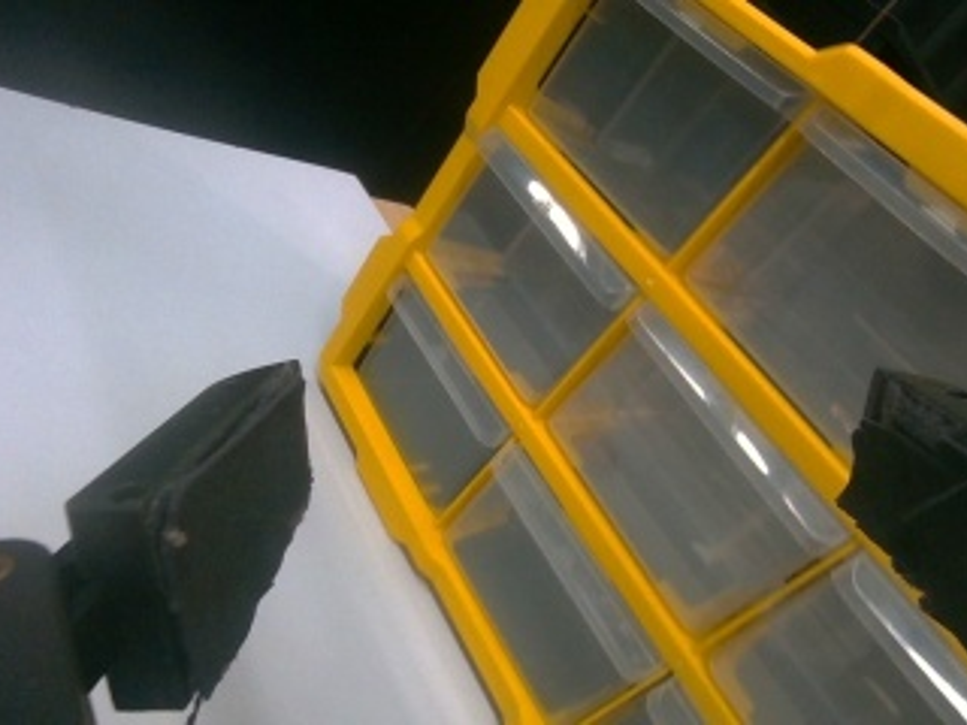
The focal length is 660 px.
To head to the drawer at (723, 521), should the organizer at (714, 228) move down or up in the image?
Down
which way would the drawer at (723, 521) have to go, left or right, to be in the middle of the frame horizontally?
Left
